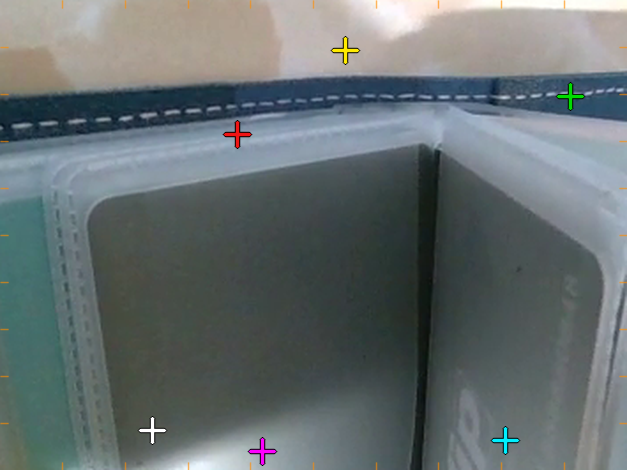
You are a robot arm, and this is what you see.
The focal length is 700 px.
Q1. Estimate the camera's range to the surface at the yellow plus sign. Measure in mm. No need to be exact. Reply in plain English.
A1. Around 107 mm.

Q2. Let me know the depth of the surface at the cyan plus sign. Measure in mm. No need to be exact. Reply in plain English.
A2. 80 mm from the camera.

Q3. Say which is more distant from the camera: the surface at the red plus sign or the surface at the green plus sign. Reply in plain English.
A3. The surface at the green plus sign sits farther back.

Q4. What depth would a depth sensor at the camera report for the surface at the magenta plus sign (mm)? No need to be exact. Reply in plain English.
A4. Somewhere near 95 mm.

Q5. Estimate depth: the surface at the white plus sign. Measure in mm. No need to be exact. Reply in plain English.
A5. Roughly 84 mm.

